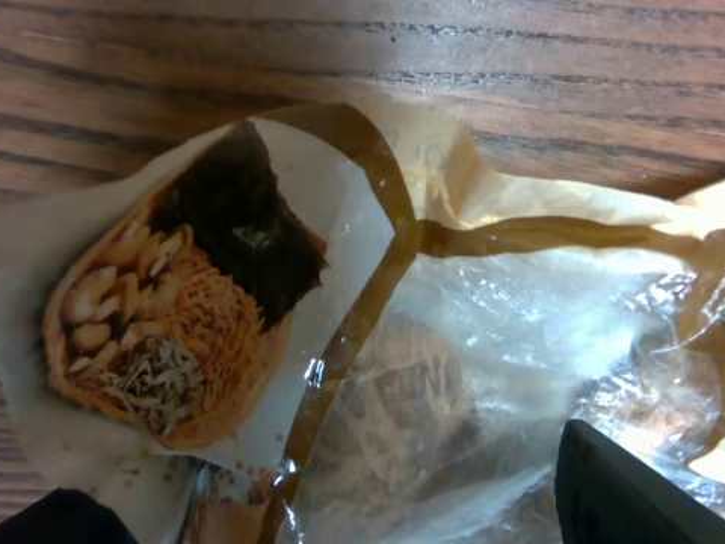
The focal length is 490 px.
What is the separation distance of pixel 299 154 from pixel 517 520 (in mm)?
82

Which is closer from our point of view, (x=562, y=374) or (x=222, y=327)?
(x=222, y=327)

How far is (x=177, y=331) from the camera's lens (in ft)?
0.220

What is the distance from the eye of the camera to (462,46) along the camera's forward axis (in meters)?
0.084

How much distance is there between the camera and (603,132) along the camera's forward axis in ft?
0.298

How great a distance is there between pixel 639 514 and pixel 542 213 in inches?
1.90

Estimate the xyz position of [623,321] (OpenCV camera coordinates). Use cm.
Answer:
(4.8, 0.9, 8.9)

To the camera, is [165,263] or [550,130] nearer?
[165,263]

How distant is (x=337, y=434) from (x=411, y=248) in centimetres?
3.5

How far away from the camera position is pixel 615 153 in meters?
0.092

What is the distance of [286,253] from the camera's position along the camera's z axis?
73 mm

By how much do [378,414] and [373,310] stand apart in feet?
0.063

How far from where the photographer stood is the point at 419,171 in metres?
0.085

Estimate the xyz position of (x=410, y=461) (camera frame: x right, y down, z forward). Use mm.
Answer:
(9, 35, 91)

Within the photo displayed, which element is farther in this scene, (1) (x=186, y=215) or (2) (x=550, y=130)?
(2) (x=550, y=130)

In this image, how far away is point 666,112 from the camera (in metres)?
0.091

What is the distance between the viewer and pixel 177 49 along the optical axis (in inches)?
3.16

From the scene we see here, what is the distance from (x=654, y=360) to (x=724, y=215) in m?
0.030

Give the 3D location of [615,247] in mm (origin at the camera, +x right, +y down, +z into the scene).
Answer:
(45, -4, 86)

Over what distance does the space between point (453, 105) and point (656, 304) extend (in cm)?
5.2

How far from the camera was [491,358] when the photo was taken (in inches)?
3.53
